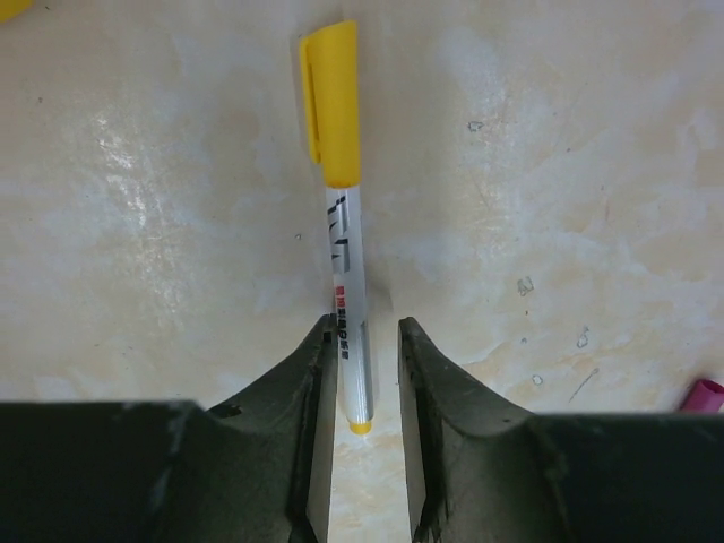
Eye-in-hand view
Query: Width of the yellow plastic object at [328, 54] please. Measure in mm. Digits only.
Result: 15
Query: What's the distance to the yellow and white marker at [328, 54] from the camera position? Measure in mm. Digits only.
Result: 110
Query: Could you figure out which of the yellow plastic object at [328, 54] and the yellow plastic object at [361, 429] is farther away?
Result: yellow plastic object at [361, 429]
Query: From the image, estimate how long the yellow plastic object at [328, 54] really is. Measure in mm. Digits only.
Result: 41
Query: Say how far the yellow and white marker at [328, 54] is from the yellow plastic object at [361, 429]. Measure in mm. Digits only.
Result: 131
